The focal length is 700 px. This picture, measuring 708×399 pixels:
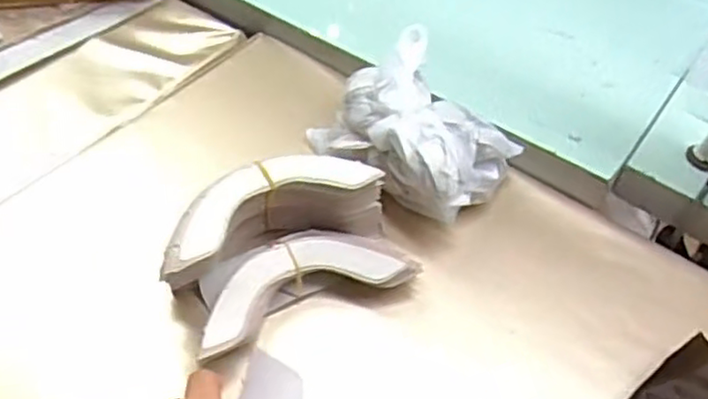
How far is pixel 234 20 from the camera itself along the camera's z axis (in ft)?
2.41

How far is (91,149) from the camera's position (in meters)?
0.60

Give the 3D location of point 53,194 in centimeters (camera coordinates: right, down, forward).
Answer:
(-24.2, -0.4, 56.4)

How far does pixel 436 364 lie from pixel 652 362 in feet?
0.50

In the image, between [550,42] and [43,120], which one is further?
[550,42]

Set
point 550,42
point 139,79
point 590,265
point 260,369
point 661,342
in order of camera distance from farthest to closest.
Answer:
point 550,42, point 139,79, point 590,265, point 661,342, point 260,369

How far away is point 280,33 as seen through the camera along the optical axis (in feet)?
2.36

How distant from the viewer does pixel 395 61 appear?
0.57 m

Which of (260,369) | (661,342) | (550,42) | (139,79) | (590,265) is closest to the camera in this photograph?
(260,369)

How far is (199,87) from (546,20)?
38.0 centimetres

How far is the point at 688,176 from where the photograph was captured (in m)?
0.61

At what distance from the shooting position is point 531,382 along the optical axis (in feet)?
1.61

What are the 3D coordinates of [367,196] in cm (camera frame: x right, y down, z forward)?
(1.0, -0.2, 53.1)

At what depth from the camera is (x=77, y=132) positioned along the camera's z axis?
60.3 cm

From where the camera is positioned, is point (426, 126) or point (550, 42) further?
point (550, 42)

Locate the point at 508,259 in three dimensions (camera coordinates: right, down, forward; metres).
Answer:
(0.124, 0.048, 0.560)

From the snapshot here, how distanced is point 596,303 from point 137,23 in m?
0.52

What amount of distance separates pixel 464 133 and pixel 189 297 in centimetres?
24.4

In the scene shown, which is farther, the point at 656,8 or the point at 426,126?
the point at 656,8

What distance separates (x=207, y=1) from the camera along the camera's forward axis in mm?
754

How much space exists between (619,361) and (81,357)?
0.38 m

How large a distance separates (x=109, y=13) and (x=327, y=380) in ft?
1.54

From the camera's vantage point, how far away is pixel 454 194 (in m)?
0.52
